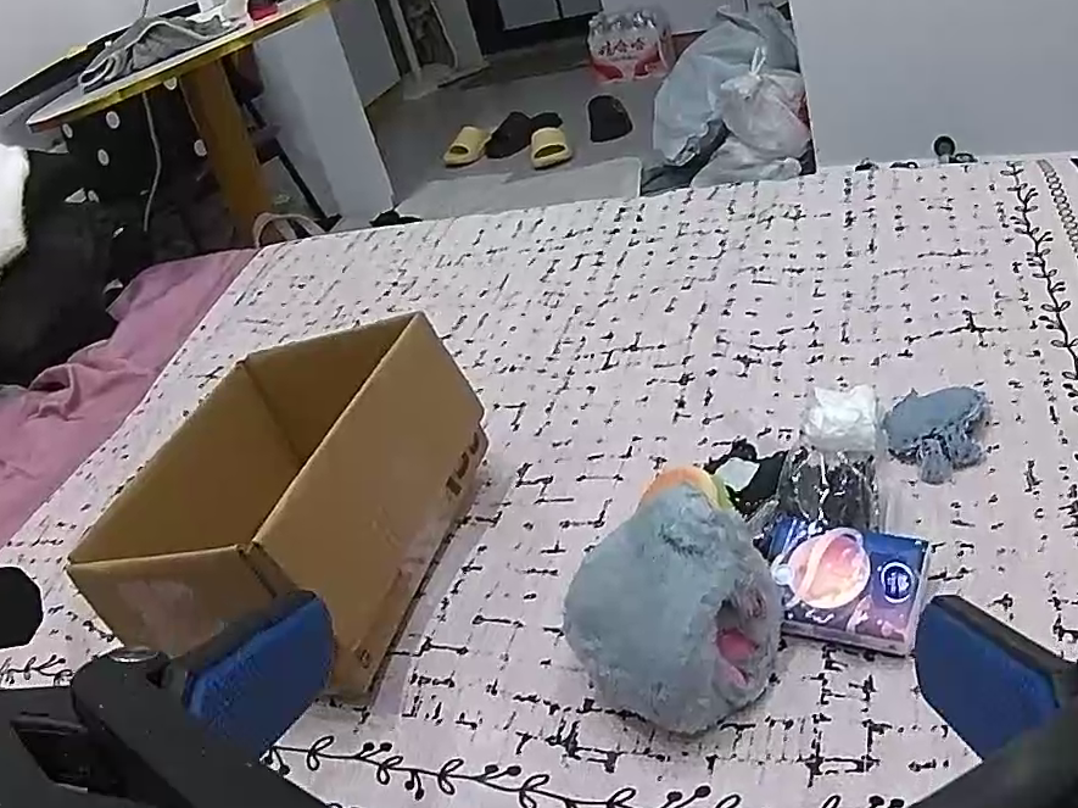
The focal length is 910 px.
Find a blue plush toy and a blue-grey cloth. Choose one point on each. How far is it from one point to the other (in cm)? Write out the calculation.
Blue plush toy: at (674, 614), depth ≈ 34.4 cm
Blue-grey cloth: at (938, 428), depth ≈ 47.5 cm
Difference in the image plane ≈ 16.5 cm
Depth difference = 47.5 − 34.4 = 13.1 cm
Total distance = √(difference in the image plane² + depth difference²) = √(16.5² + 13.1²) = 21.1 cm
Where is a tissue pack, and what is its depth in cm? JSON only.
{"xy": [850, 578], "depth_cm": 38.6}
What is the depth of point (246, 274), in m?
0.97
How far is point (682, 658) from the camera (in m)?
0.34
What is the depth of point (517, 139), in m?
2.44
